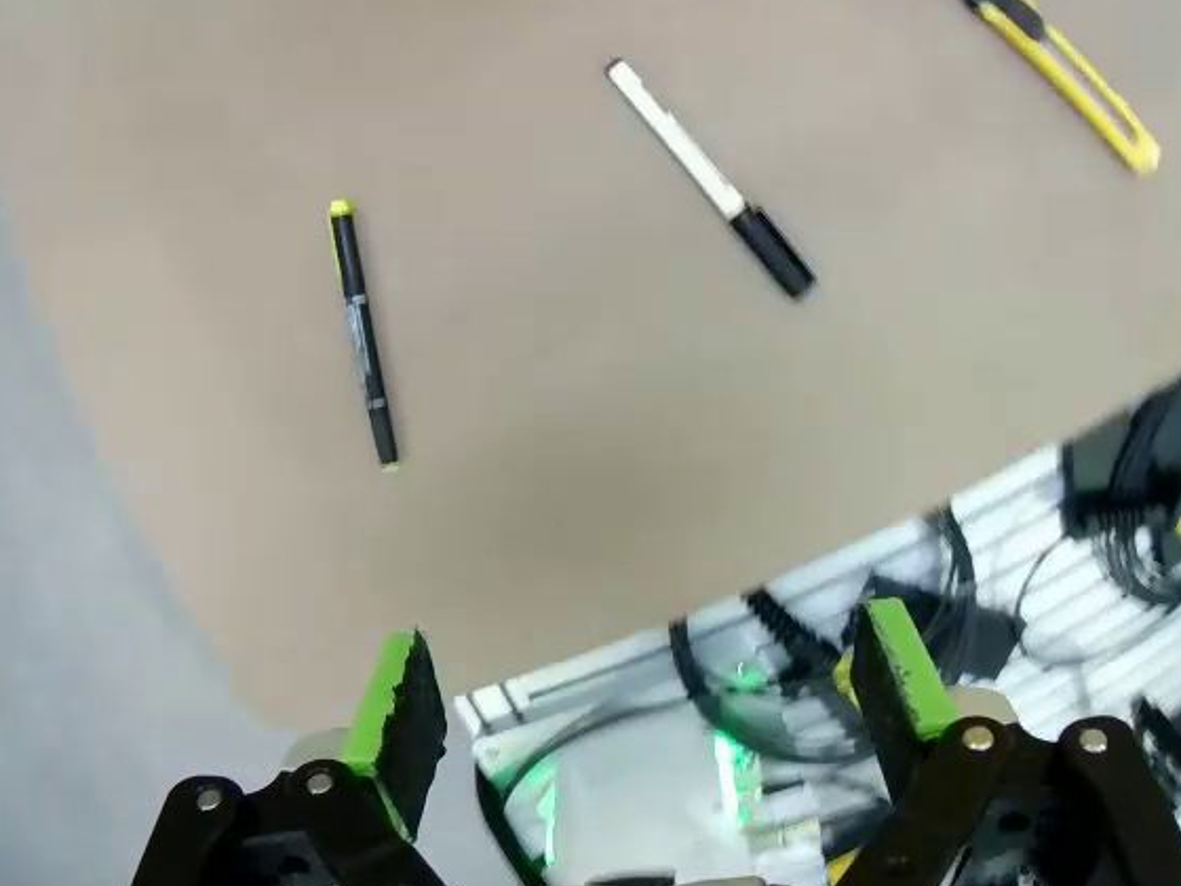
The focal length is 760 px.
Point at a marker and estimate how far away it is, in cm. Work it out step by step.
Location: (340, 214)
Edges: (336, 200), (388, 470)
Apparent size = √((388 - 336)² + (470 - 200)²) = 275 px
Real size ≈ 13.7 cm
Depth = focal length · real size / apparent size = 760 · 13.7 / 275 = 37.9 cm
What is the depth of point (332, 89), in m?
0.343
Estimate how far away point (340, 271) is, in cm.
35.4
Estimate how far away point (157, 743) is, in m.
1.495
